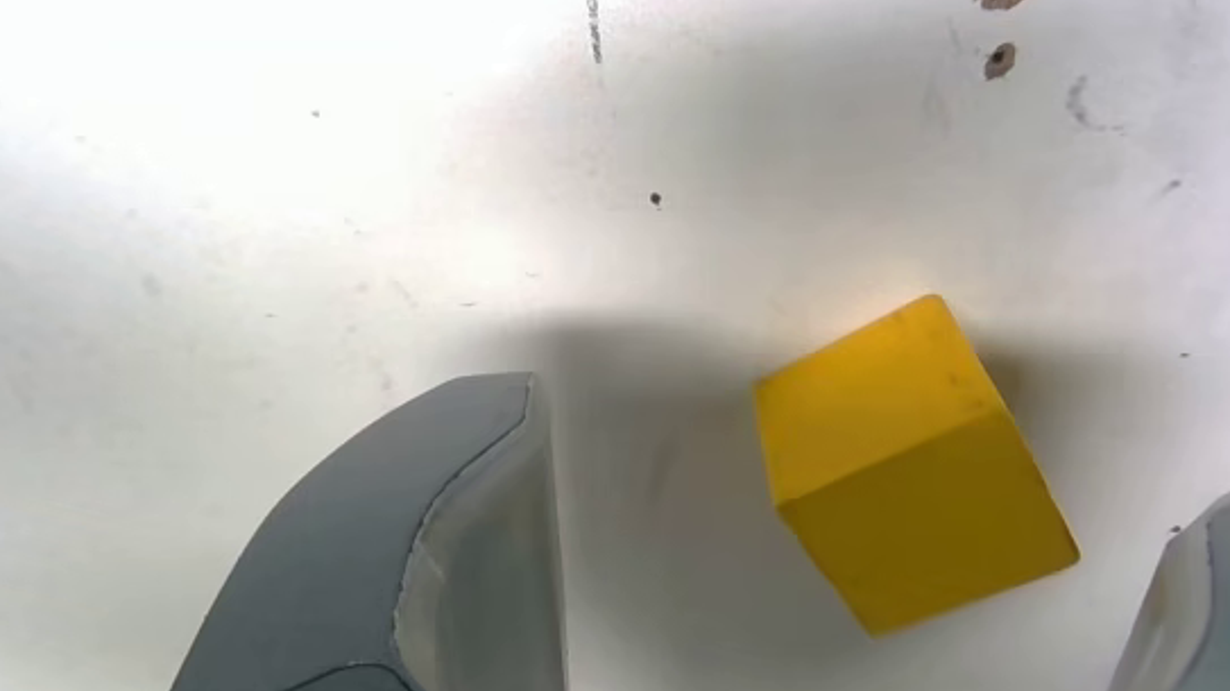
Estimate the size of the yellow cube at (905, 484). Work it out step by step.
Actual size ≈ 5.4 cm
Edges: (834, 342), (964, 603)
Size in the image = √((964 − 834)² + (603 − 342)²) = 292 px
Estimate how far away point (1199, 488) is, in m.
0.19
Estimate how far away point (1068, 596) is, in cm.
21.3
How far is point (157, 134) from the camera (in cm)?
16.3
